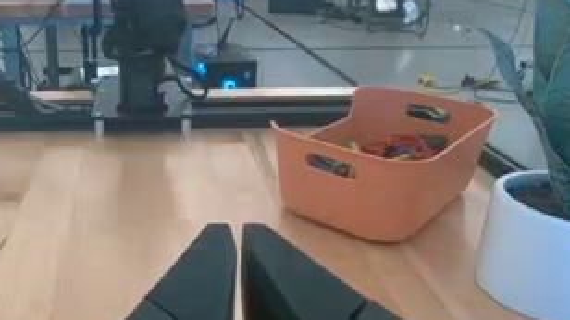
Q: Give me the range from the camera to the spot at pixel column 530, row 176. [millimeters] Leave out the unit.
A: 476
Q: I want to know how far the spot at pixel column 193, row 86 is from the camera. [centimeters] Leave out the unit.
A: 79.1
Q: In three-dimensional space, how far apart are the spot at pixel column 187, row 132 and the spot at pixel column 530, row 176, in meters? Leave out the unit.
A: 0.402
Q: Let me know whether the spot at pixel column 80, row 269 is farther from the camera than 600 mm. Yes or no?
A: No
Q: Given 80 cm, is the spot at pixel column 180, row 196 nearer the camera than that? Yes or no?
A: Yes
